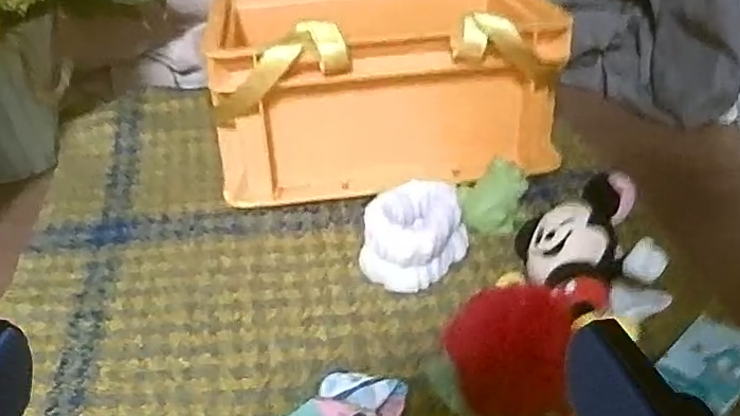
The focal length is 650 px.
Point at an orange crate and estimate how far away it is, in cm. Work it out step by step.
Location: (386, 97)
Opposite edges: (211, 103), (565, 60)
Size in the image = √((565 − 211)² + (103 − 60)²) = 357 px
Physical size ≈ 27.4 cm
Distance = focal length × physical size / size in the image = 650 × 27.4 / 357 = 49.9 cm
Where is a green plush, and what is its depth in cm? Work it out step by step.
Location: (492, 193)
Opposite edges: (483, 234), (499, 160)
Size in the image = √((499 − 483)² + (234 − 160)²) = 76 px
Physical size ≈ 5.8 cm
Distance = focal length × physical size / size in the image = 650 × 5.8 / 76 = 49.6 cm
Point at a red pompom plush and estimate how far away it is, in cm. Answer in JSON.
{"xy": [508, 367], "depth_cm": 29.2}
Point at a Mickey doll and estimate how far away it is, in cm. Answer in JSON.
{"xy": [577, 256], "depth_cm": 36.6}
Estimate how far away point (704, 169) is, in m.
0.519
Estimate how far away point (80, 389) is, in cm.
36.1
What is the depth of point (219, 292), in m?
0.440
